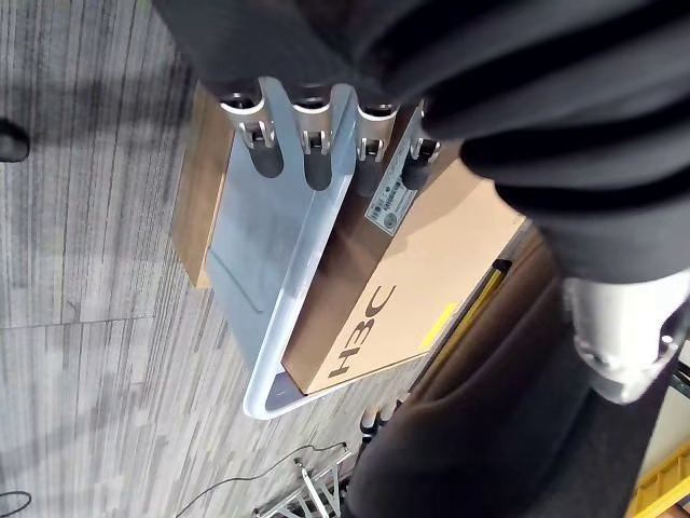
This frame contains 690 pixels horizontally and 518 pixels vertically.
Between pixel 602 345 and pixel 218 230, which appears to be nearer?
pixel 602 345

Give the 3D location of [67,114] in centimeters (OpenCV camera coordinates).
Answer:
(-47.7, -27.2, 56.0)

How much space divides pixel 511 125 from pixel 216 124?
0.616 m

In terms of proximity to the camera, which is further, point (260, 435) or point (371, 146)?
point (260, 435)

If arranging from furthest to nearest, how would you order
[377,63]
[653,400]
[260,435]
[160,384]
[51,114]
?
[260,435]
[160,384]
[51,114]
[653,400]
[377,63]

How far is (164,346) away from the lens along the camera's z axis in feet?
3.089

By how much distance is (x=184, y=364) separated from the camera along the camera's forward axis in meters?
1.019

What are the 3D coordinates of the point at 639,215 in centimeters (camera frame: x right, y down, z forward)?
(6.0, -1.3, 7.0)

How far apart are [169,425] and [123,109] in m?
0.977

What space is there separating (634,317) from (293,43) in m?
0.115

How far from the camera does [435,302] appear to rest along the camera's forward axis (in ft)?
1.585

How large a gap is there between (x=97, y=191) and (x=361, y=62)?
0.776 meters

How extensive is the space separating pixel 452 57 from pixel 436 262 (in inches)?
14.76

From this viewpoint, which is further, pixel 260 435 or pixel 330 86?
pixel 260 435

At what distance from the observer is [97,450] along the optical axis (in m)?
1.013

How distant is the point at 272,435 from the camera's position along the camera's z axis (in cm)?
155.2

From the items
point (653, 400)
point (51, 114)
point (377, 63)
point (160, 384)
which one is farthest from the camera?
point (160, 384)

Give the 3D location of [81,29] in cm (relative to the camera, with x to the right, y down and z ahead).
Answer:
(-41.5, -38.0, 50.8)

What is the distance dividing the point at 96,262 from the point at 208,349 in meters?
0.419

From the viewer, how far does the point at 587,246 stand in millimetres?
85

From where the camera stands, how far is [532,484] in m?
0.125

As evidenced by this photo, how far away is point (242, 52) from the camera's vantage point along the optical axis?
67 millimetres

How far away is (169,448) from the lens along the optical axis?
119.4cm
